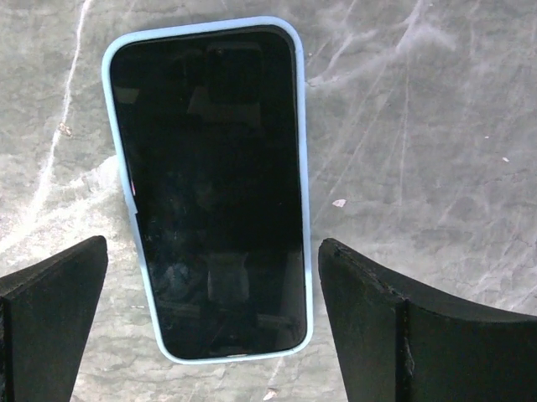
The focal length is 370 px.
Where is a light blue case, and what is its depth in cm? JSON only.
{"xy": [258, 21], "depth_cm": 13.2}
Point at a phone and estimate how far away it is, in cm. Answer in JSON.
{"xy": [203, 79], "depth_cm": 13.8}
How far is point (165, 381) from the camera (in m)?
0.20
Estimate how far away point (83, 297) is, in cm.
12.6
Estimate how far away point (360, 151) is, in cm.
15.9
